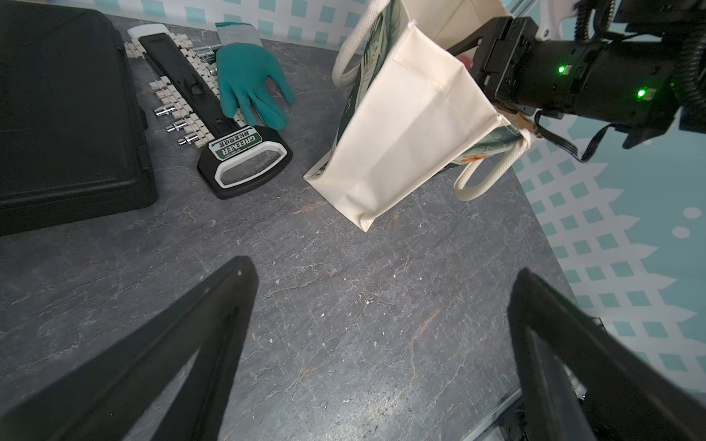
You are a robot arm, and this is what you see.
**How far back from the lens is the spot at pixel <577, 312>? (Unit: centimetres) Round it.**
7 cm

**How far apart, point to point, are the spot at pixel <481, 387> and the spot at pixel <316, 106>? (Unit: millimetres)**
543 mm

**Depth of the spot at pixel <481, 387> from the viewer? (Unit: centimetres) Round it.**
40 cm

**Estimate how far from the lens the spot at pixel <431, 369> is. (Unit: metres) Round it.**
0.39 m

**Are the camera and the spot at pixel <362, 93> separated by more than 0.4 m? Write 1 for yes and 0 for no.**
0

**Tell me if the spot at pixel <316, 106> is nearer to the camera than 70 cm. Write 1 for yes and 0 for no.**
1

